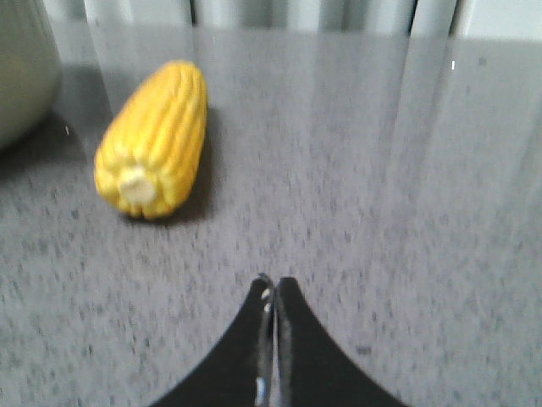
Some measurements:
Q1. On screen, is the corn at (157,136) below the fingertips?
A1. no

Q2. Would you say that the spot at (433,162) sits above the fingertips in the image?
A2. yes

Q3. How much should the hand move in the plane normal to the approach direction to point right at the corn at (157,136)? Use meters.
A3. left 0.060 m, then up 0.024 m

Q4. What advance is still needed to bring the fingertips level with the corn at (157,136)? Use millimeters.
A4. approx. 114 mm

